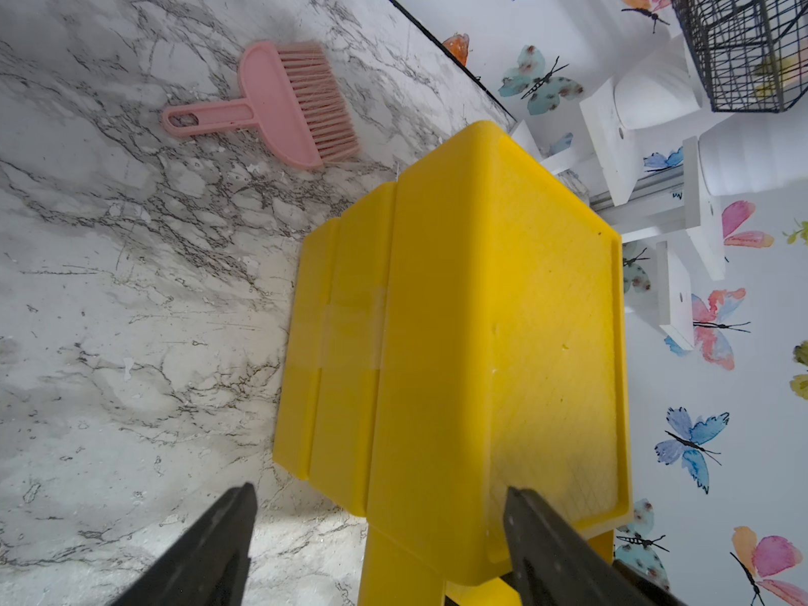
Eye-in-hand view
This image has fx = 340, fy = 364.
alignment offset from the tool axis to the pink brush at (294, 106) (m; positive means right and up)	-0.09, 0.10
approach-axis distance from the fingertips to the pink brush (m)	0.33
